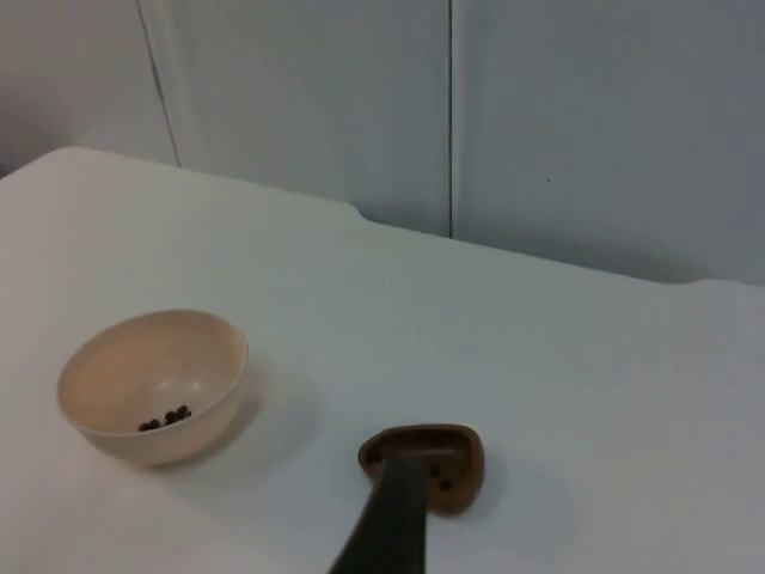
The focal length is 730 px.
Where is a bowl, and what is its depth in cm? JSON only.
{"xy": [160, 361], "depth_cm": 63.6}
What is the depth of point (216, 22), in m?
0.81
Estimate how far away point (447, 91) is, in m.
0.74
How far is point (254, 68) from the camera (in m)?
0.83
